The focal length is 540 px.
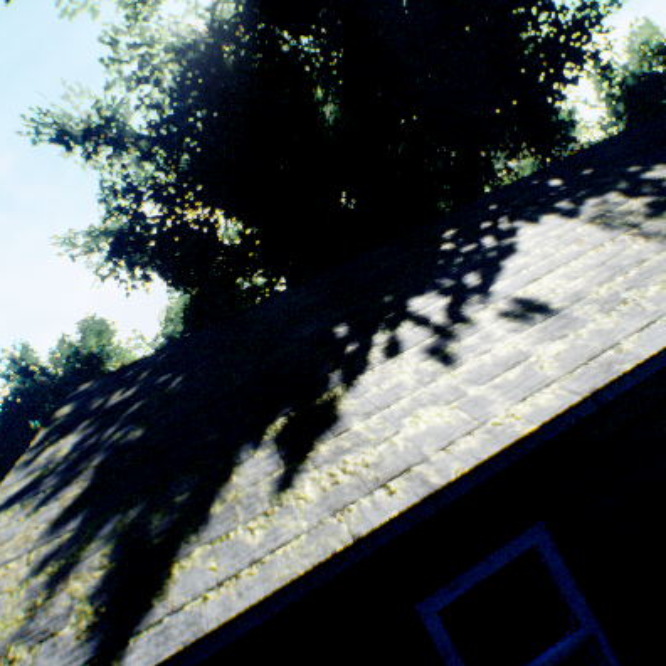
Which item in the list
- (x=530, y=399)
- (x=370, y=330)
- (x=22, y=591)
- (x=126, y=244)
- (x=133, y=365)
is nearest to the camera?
(x=530, y=399)

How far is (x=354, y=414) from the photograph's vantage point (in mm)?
3376

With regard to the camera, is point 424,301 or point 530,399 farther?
point 424,301

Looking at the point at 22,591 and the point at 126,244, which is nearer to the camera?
the point at 22,591

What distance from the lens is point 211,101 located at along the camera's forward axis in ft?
75.2

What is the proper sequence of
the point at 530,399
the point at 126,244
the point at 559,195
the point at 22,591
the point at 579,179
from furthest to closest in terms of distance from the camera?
the point at 126,244 → the point at 579,179 → the point at 559,195 → the point at 22,591 → the point at 530,399

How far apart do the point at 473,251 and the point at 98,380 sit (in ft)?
19.0

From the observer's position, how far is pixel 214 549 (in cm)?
266

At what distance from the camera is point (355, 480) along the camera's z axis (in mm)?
2671

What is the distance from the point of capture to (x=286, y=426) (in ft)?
12.0

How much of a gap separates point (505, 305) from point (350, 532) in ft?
7.71

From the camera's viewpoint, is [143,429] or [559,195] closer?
[143,429]

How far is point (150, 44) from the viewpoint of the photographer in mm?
23629

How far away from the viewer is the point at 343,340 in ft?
16.2

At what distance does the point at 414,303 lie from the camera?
509cm

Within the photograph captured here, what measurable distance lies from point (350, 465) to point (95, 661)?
133 cm

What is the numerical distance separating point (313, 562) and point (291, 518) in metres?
0.39

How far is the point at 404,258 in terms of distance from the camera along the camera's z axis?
24.2 ft

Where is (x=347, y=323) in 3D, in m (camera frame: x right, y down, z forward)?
(0.16, -0.10, 5.43)

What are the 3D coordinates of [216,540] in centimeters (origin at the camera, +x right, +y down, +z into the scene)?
(-56, 101, 273)

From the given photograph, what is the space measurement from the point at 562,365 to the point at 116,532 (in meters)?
2.71

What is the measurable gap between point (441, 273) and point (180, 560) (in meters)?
3.98

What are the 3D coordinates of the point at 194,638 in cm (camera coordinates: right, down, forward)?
(-52, 116, 215)
